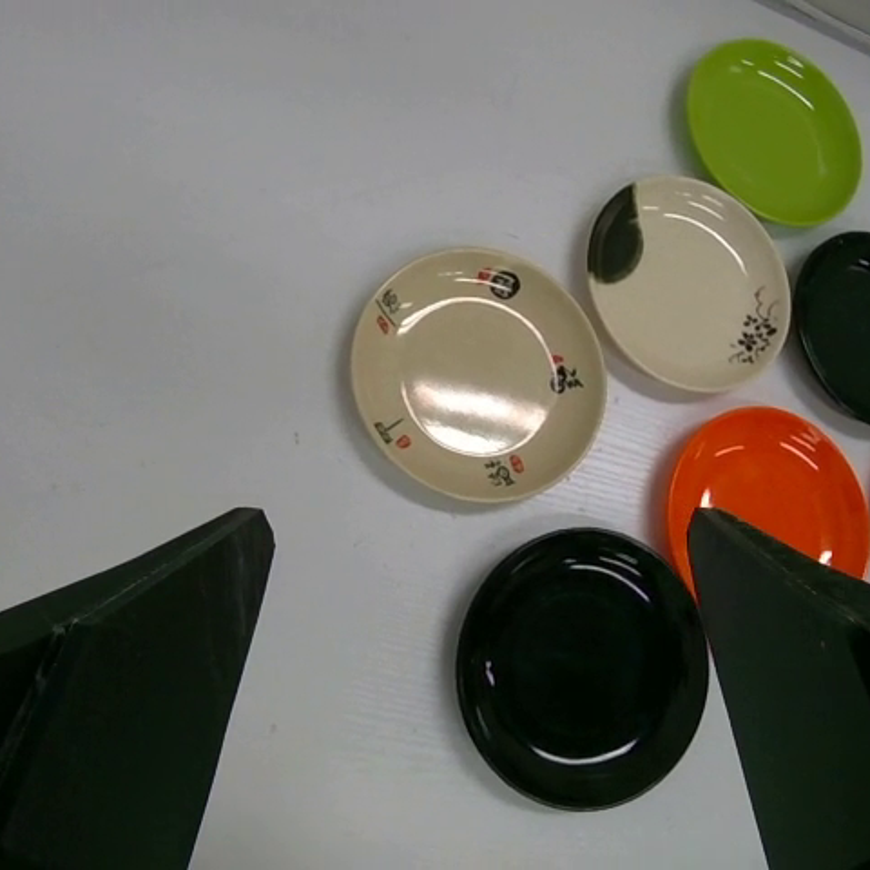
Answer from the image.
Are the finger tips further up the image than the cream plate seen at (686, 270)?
No.
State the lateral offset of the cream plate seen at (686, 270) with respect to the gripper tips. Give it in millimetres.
Probably 130 mm right.
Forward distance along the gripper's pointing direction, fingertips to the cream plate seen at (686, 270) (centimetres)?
The cream plate seen at (686, 270) is 30.9 cm ahead.
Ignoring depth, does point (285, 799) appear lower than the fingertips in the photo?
Yes.
